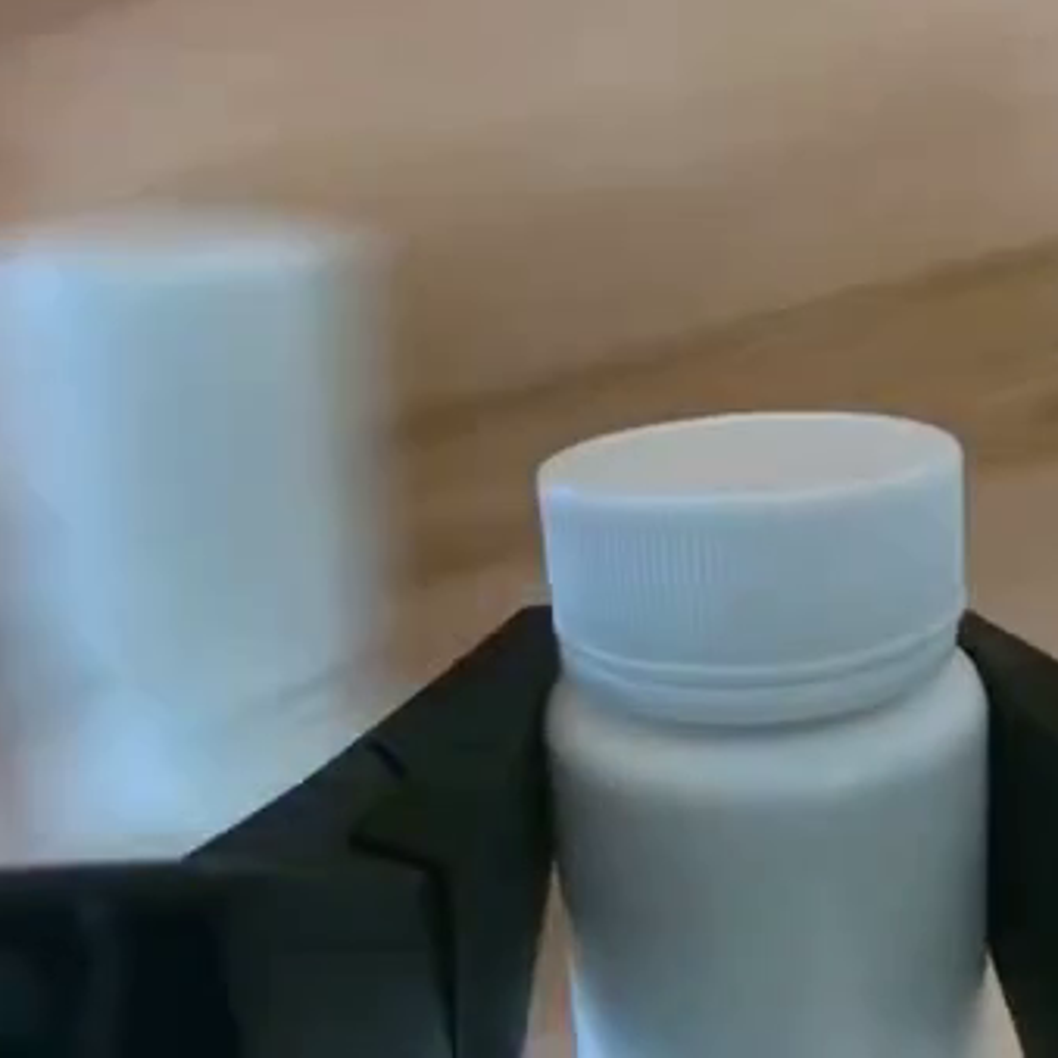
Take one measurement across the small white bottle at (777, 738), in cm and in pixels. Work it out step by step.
Actual span ≈ 3.5 cm
Endpoints: (550, 747), (984, 731)
Apparent span = √((984 − 550)² + (747 − 731)²) = 434 px
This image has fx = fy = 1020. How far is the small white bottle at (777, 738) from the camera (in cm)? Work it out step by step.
Depth = focal length × actual span / apparent span = 1020 × 3.5 / 434 = 8.2 cm
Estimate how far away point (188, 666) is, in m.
0.166
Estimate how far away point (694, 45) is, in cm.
12.0
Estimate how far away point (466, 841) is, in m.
0.066
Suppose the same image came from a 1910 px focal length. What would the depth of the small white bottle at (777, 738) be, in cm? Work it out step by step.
Depth = focal length × actual span / apparent span = 1910 × 3.5 / 434 = 15.4 cm
